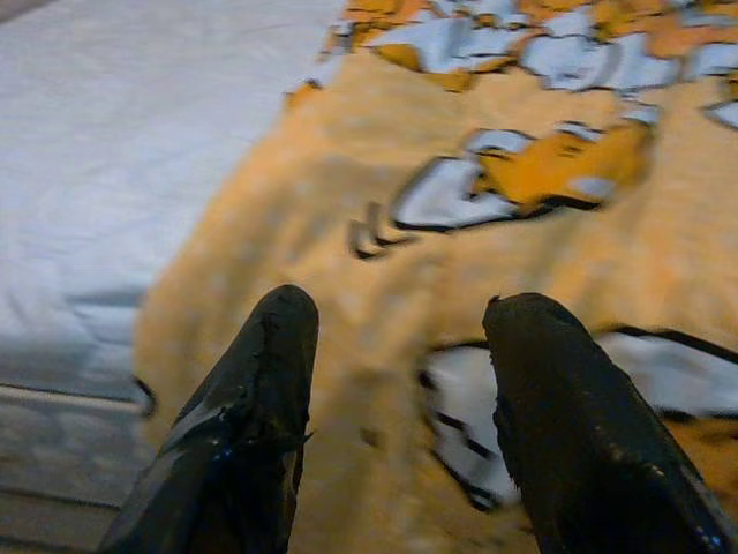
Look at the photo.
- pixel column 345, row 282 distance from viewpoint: 27.5 centimeters
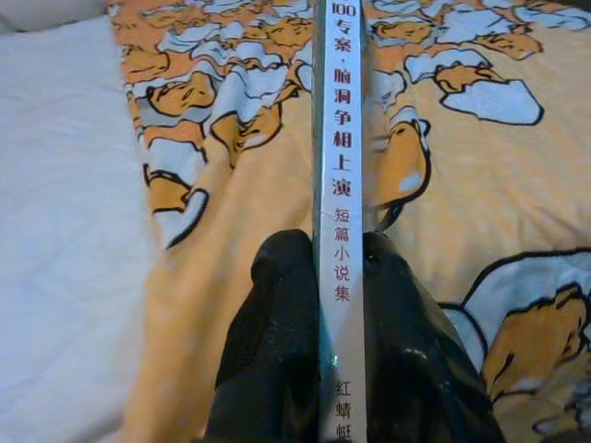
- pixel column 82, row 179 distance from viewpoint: 44.8 centimeters
